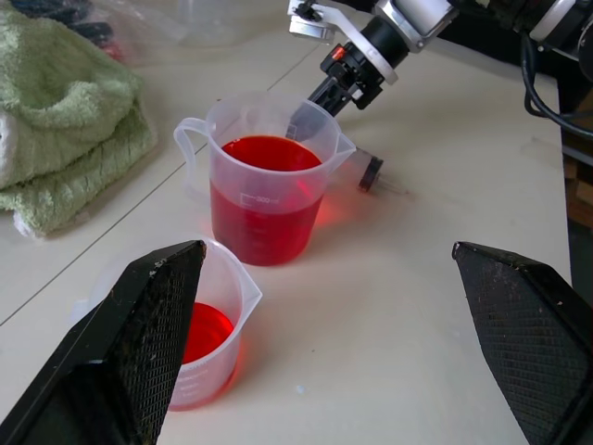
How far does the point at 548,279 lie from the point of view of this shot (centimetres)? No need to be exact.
Close to 7 centimetres.
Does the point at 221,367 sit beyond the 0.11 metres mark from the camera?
yes
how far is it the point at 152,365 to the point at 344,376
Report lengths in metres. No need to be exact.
About 0.21 metres apart.
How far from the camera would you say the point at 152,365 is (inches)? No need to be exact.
Close to 3 inches.
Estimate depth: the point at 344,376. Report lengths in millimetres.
I'd say 250 millimetres.
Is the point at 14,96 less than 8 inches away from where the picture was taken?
no
